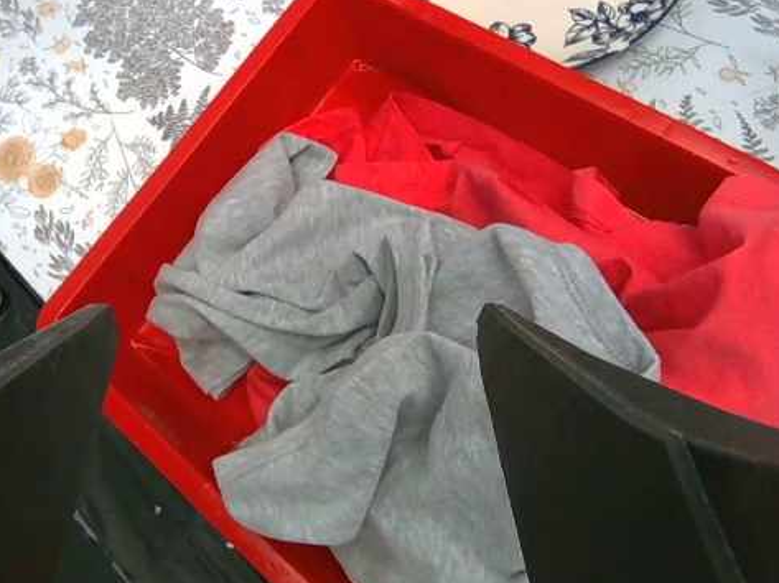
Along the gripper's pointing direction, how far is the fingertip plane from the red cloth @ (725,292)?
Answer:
~4.6cm
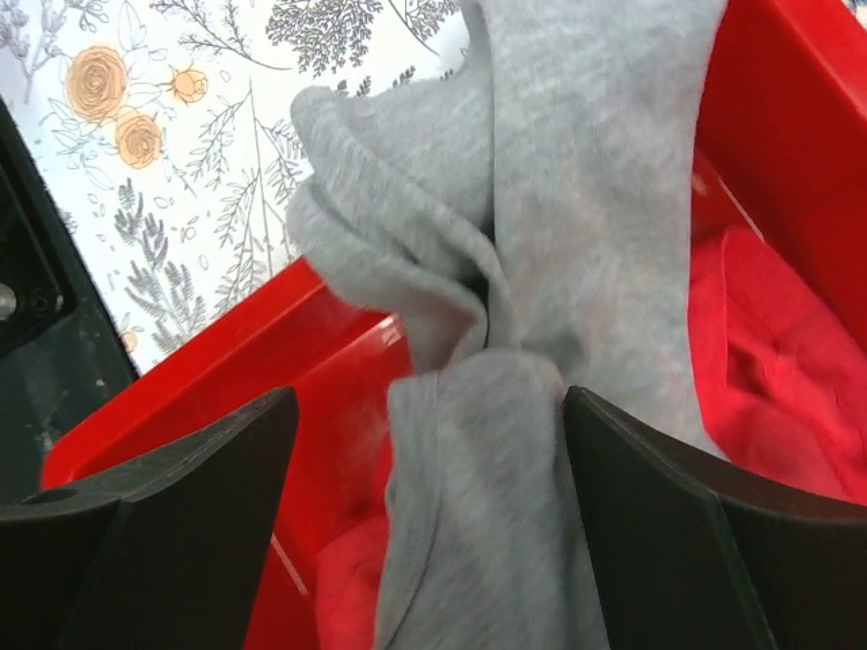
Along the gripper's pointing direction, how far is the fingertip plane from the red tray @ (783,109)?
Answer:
~6.8cm
